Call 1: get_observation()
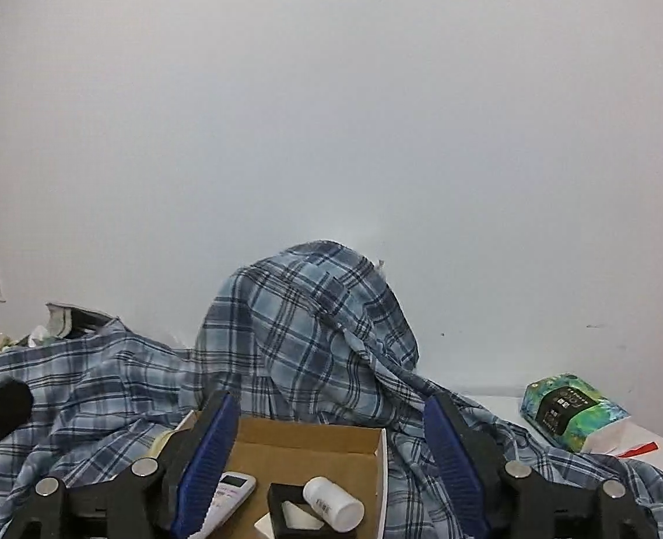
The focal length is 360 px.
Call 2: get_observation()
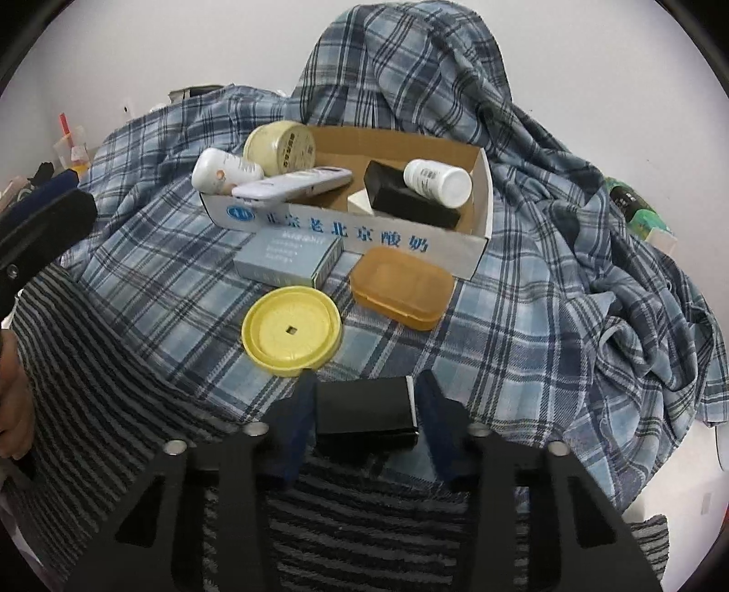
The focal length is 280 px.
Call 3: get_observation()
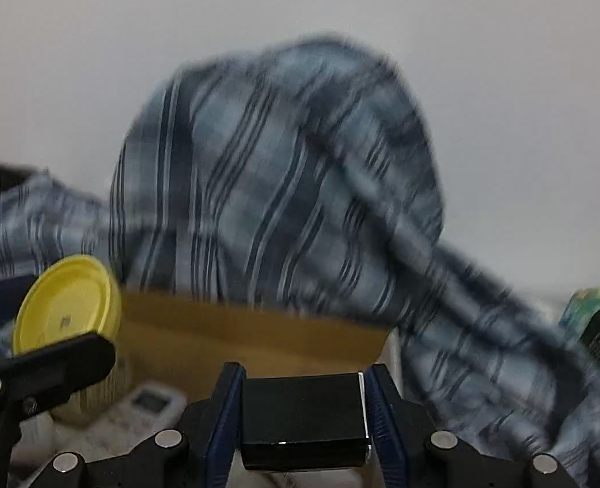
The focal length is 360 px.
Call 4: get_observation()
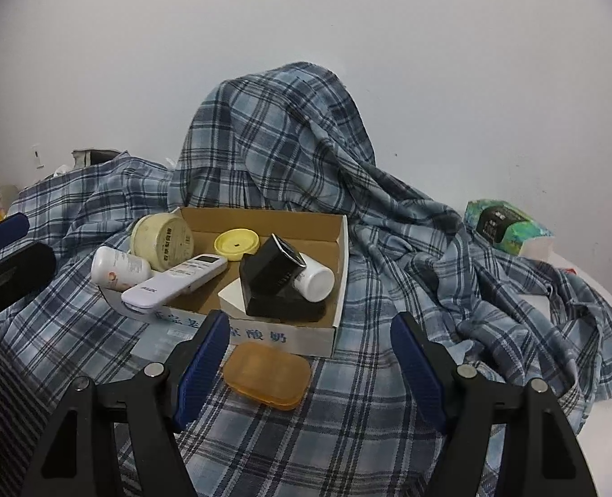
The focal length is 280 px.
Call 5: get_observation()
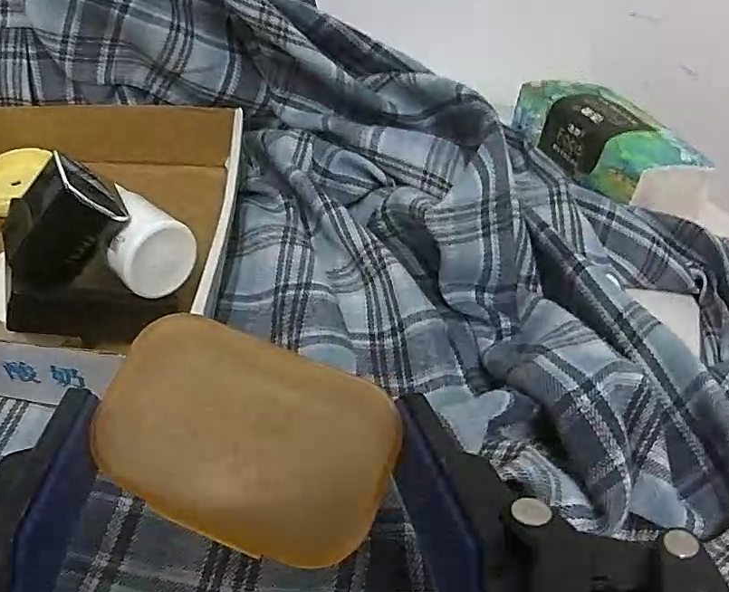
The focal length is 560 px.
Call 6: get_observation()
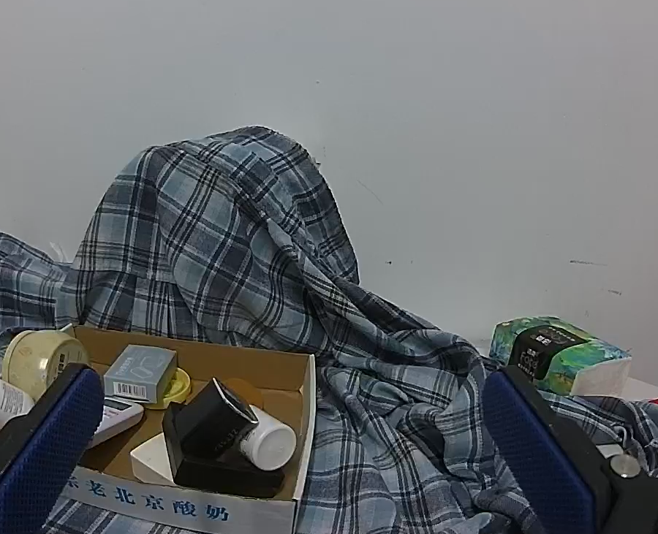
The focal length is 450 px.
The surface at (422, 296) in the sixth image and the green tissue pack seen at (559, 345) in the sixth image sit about 19 centimeters from each other.
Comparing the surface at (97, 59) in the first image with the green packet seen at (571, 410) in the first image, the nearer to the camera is the green packet seen at (571, 410) in the first image.
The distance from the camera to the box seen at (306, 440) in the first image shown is 38 centimeters.
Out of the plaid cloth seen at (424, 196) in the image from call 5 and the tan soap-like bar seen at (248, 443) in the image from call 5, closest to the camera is the tan soap-like bar.
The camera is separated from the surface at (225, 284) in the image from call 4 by 30 centimeters.
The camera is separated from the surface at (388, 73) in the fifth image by 29 centimeters.
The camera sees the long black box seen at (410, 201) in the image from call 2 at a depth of 19 centimeters.
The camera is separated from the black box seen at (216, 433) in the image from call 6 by 25 centimeters.
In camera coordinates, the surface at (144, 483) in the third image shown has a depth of 6 centimeters.
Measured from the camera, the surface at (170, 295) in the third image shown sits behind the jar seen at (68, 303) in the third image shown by 14 centimeters.
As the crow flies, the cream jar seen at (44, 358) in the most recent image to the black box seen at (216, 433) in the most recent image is 14 centimeters.
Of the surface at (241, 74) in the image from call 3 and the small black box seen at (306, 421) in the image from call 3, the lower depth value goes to the small black box seen at (306, 421) in the image from call 3.
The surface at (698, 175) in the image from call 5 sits 33 centimeters from the camera.
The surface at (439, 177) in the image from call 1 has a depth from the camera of 45 centimeters.
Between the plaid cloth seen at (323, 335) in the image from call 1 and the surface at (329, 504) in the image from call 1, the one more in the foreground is the surface at (329, 504) in the image from call 1.
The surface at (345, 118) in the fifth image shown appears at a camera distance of 30 centimeters.
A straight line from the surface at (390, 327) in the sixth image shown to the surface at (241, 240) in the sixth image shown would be 15 centimeters long.
